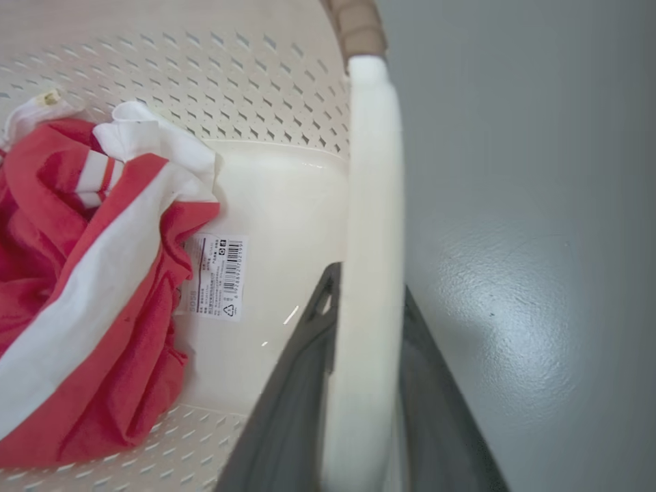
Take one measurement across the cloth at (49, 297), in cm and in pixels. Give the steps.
Real size ≈ 17.6 cm
Edges: (14, 466), (86, 122)
Size in the image = √((86 − 14)² + (466 − 122)²) = 351 px
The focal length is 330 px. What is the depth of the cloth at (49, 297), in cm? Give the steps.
Depth = focal length × real size / size in the image = 330 × 17.6 / 351 = 16.5 cm
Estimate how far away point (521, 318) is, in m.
0.220
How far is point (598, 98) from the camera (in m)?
0.217
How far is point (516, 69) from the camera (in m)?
0.227
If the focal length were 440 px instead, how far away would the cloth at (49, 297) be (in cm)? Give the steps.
Depth = focal length × real size / size in the image = 440 × 17.6 / 351 = 22.1 cm
